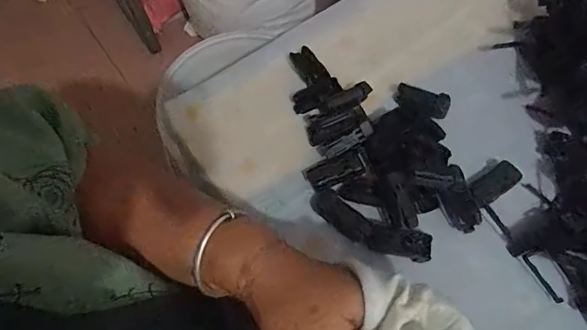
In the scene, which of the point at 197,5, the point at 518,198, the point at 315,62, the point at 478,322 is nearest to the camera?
the point at 478,322

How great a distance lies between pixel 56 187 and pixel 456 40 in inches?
15.10

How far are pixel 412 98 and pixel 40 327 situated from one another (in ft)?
1.067

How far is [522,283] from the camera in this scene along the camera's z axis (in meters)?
0.322

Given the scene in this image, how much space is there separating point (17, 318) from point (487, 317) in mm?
289

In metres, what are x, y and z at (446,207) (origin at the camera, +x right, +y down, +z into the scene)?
(0.121, 0.034, 0.342)

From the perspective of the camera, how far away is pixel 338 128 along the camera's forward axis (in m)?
0.381

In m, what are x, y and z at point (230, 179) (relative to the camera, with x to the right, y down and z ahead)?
(-0.053, 0.012, 0.365)

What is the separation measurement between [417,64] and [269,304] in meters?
0.297

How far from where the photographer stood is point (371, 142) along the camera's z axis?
1.205ft

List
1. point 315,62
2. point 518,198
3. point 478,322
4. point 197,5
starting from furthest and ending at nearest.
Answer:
point 197,5
point 315,62
point 518,198
point 478,322

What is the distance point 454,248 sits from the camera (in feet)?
1.088

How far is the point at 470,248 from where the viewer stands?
1.092 feet

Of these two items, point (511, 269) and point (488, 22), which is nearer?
point (511, 269)

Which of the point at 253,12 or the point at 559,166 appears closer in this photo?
the point at 559,166

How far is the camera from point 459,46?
1.424 ft

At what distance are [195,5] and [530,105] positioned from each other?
2.685 feet

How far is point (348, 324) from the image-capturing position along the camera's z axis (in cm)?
22.2

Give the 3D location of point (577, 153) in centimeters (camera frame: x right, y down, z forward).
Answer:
(23.0, -1.0, 35.0)

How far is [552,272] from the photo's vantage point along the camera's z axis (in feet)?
1.049

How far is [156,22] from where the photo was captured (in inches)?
49.12

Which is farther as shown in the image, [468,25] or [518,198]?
[468,25]

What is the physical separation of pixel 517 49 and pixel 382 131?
0.549ft
